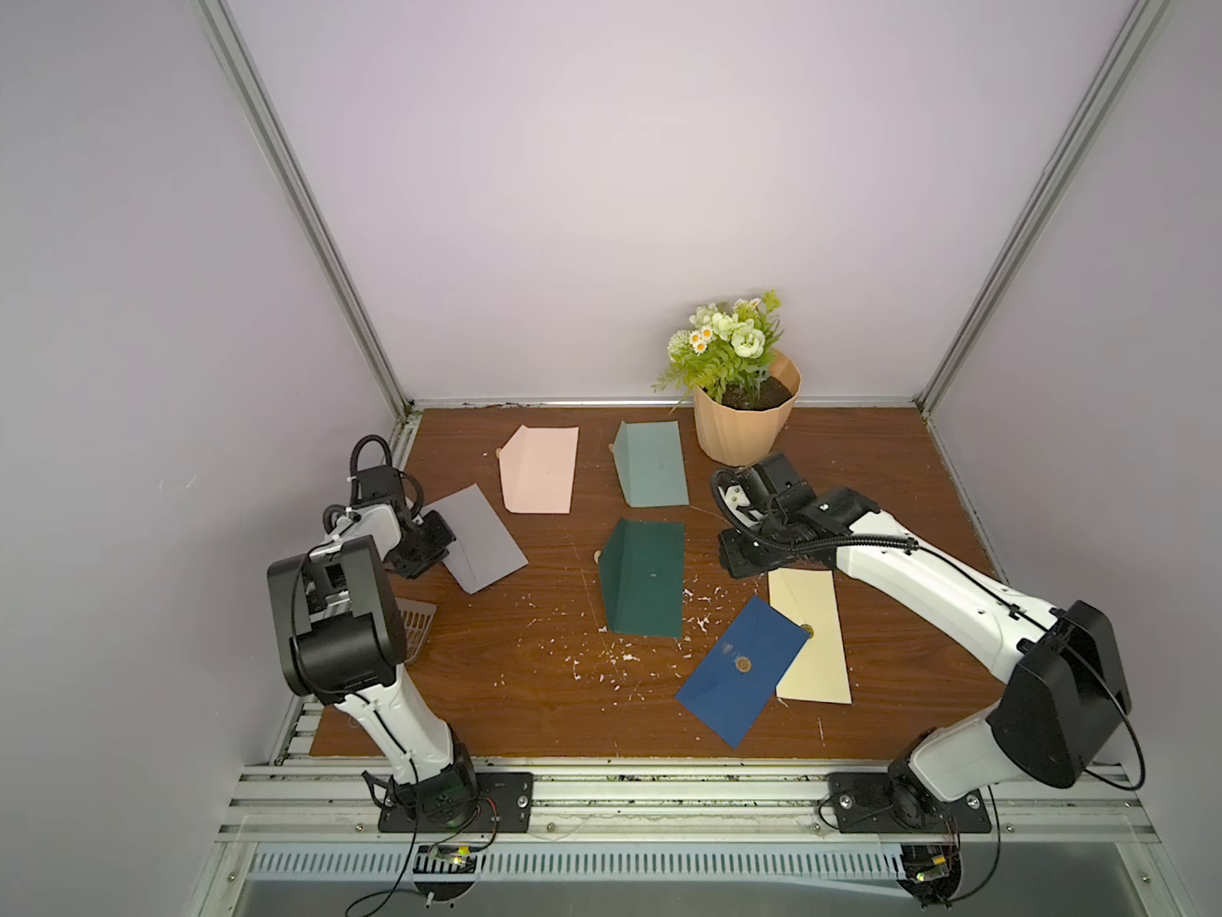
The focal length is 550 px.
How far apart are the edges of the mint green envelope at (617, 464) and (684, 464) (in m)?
0.14
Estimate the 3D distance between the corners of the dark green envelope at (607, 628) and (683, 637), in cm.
12.7
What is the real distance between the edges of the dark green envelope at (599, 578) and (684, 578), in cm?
14.8
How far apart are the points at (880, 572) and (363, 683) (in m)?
0.51
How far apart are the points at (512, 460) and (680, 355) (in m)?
0.42
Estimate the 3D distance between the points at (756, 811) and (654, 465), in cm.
60.7
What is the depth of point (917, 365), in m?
1.18
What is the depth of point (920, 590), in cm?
50.4
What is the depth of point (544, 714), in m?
0.83
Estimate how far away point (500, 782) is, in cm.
76.5
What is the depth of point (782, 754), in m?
0.78
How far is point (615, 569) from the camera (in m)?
0.98
